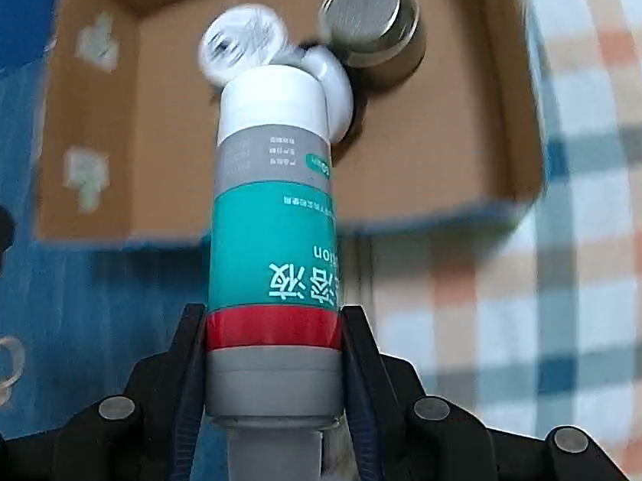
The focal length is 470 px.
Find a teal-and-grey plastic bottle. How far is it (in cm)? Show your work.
Position in the image: (272, 245)
Opposite edges: (208, 319), (339, 319)
Span in pixels = 339 − 208 = 131 px
Real span ≈ 3.0 cm
Distance = focal length × real span ÷ span in pixels = 470 × 3.0 ÷ 131 = 10.8 cm
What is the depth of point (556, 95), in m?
0.276
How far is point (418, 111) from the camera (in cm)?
31.4
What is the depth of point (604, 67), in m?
0.262
